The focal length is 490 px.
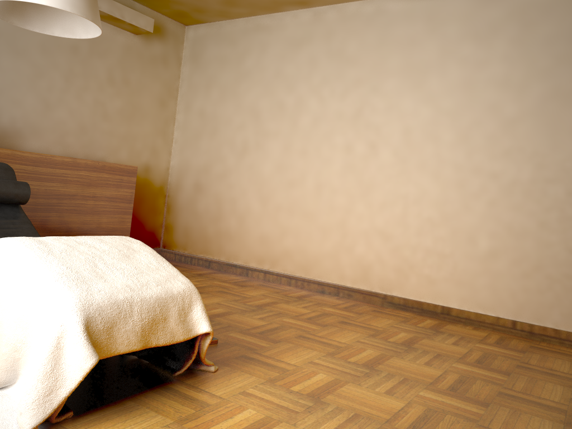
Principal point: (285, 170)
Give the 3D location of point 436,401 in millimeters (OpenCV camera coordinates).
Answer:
(610, 939, 1999)

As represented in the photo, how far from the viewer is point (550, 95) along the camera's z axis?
10.9 feet

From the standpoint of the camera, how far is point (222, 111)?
4.90 metres

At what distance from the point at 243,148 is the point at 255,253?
3.25 feet

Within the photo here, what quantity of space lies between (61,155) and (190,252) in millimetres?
1539

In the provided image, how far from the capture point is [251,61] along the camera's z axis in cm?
475

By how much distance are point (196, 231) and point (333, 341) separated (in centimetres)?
251

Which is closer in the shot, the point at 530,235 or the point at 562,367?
the point at 562,367

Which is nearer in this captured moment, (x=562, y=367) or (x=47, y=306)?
(x=47, y=306)

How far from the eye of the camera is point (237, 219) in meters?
4.65

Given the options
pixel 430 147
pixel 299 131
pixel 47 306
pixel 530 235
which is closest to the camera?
pixel 47 306

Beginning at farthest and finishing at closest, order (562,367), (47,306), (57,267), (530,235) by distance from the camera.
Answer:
(530,235) > (562,367) > (57,267) > (47,306)

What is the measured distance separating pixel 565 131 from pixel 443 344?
1.61 m

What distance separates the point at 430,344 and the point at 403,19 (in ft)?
8.11

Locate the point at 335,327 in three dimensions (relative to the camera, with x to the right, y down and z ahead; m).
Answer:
(0.31, 0.96, 3.02)

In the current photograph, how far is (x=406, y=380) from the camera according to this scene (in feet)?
7.26

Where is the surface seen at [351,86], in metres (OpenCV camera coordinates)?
(0.55, -0.70, 4.13)

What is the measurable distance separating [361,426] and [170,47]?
4.30 meters

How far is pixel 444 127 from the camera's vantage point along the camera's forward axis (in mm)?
3676

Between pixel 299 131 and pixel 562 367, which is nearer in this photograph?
pixel 562 367

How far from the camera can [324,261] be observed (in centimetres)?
411

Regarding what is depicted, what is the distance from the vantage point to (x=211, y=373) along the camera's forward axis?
2.06 m

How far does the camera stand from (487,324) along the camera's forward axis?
11.1 feet
